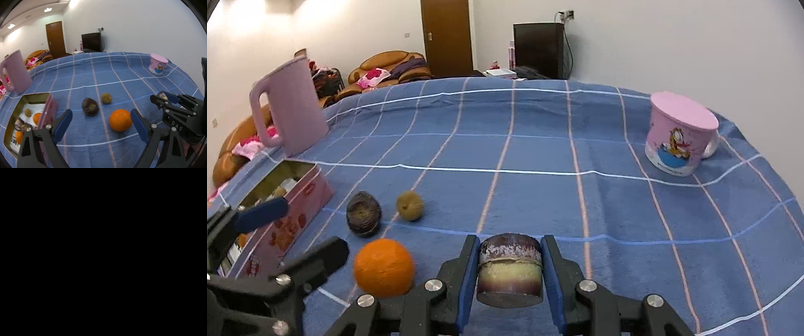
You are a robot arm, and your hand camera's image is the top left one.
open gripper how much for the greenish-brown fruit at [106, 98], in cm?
Roughly 2.7 cm
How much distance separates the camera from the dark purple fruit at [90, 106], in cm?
Roughly 17.2 cm
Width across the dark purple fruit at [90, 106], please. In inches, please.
Roughly 1.4 in
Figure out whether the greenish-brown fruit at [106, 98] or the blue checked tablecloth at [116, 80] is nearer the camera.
The greenish-brown fruit
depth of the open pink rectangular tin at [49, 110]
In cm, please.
Roughly 15.3 cm
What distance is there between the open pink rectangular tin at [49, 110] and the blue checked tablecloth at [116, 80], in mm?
Roughly 237 mm
